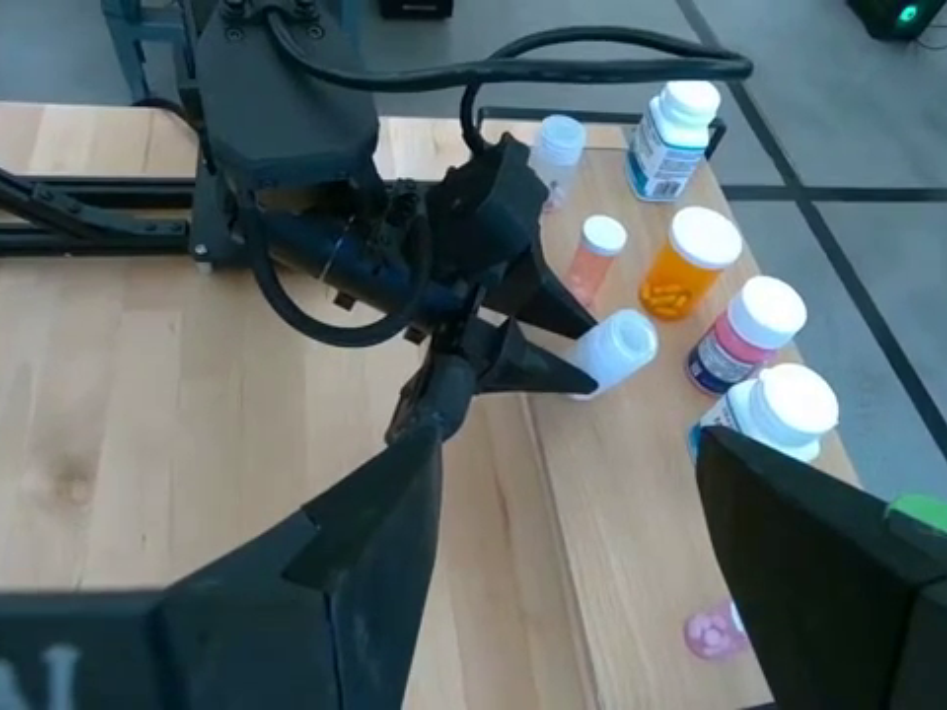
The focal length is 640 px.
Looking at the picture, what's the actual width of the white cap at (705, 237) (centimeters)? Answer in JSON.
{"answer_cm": 4.4}
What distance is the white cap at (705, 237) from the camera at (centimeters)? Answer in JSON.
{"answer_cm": 38.3}
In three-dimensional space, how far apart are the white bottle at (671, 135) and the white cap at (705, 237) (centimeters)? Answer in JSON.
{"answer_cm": 9.7}
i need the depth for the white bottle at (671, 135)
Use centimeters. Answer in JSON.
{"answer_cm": 43.7}
